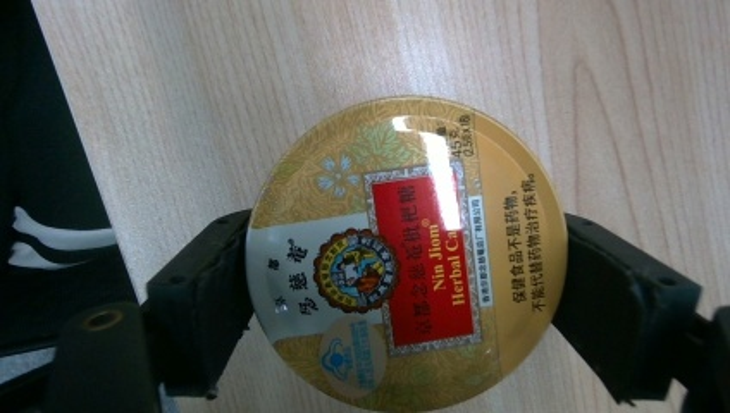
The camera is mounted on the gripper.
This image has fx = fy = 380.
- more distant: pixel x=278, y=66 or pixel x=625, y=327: pixel x=278, y=66
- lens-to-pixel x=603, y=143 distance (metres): 0.104
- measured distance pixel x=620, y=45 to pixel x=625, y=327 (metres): 0.077
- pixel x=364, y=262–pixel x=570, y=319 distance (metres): 0.047
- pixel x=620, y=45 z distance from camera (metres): 0.101
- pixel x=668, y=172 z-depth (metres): 0.105
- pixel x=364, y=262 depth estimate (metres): 0.073
